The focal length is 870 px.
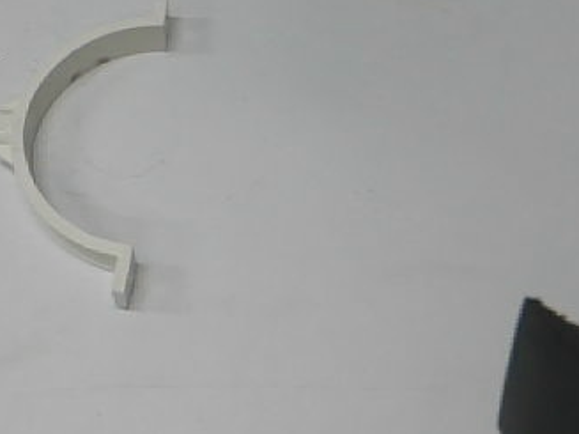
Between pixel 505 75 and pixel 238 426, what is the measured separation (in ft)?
0.68

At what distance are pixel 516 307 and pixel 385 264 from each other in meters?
0.06

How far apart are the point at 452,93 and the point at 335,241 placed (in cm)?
9.6

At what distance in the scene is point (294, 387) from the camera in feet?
1.15

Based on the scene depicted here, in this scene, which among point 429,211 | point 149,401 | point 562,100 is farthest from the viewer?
point 562,100

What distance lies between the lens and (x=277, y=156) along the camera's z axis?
1.293 ft

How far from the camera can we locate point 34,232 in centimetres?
37.2

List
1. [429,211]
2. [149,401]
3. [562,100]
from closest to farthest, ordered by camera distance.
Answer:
[149,401], [429,211], [562,100]

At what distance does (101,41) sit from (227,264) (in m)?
0.12

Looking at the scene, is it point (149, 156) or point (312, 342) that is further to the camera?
point (149, 156)

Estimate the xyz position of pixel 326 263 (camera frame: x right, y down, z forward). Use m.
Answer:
(0.016, 0.020, 0.374)

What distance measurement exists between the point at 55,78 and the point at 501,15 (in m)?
0.22

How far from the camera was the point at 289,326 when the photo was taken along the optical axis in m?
0.36

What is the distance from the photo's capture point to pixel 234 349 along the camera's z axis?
35.6 cm

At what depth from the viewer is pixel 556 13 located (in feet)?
1.43

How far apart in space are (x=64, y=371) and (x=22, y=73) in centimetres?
14.7

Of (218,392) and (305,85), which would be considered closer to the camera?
(218,392)

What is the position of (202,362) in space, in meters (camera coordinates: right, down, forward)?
(-0.035, 0.059, 0.353)

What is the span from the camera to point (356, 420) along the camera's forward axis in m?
0.35

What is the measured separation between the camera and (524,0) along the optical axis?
438 mm

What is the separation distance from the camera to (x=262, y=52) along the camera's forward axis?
0.42 meters

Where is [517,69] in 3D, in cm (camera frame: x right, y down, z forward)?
(10.8, -7.0, 42.0)

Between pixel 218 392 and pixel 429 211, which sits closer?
pixel 218 392
